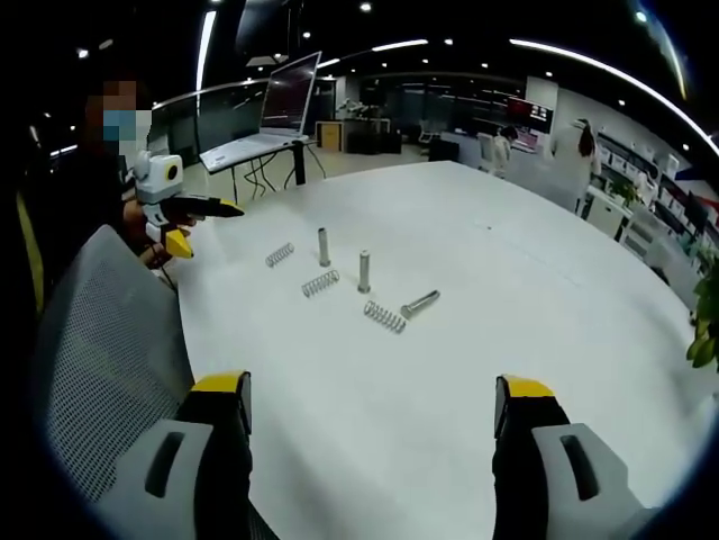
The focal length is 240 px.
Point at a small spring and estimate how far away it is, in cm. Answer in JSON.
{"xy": [375, 312], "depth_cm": 28.6}
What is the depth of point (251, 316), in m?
0.271
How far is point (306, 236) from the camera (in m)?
0.420
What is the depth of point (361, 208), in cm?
52.6
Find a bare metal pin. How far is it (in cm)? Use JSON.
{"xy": [410, 309], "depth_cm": 28.3}
